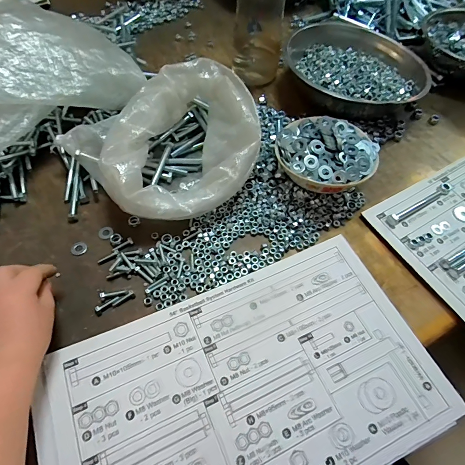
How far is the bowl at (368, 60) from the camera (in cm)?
59.0
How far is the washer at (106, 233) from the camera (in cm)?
44.5
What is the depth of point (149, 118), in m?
0.390
